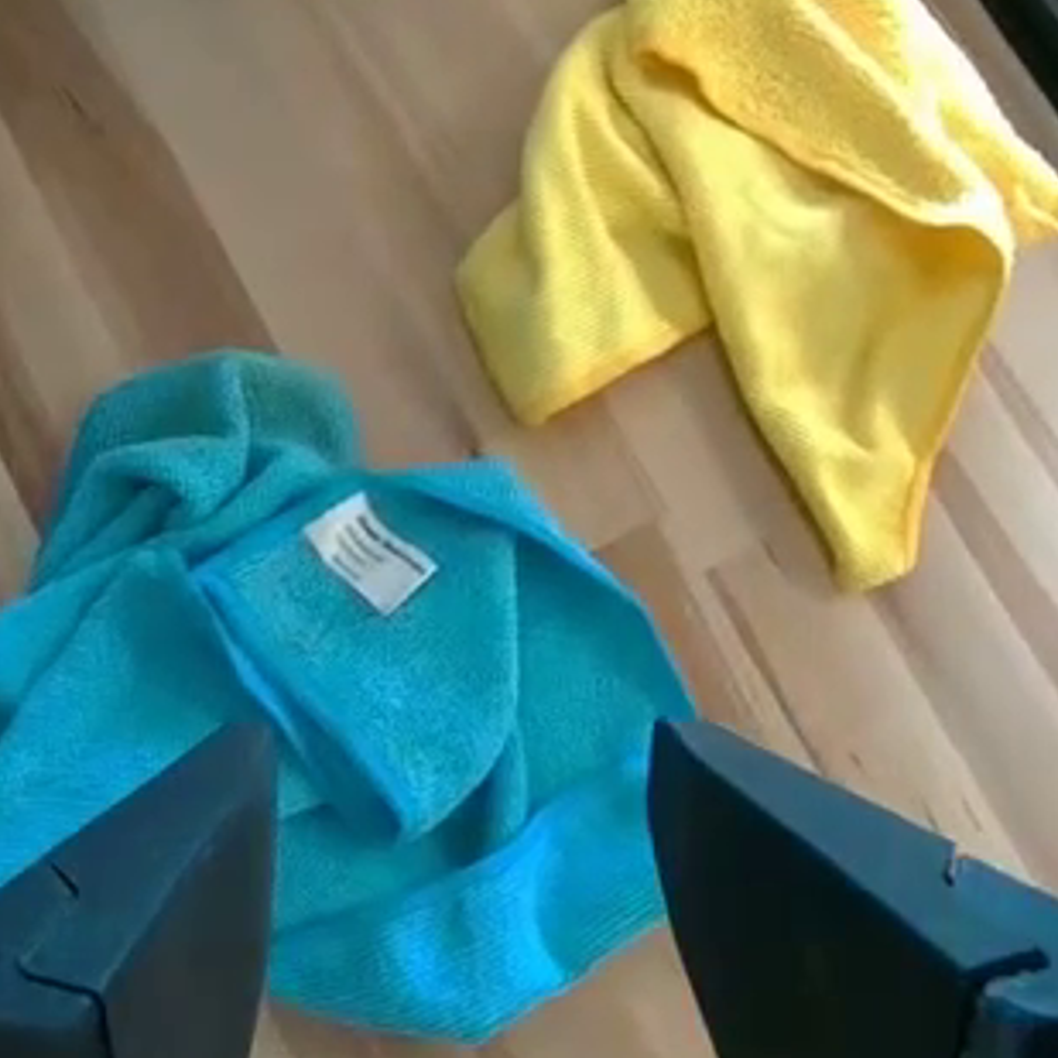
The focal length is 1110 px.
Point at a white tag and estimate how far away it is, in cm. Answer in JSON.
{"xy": [371, 556], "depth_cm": 30.5}
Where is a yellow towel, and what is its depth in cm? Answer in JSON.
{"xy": [789, 190], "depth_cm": 36.3}
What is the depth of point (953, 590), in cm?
35.9
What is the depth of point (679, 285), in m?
0.36
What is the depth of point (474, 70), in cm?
37.9
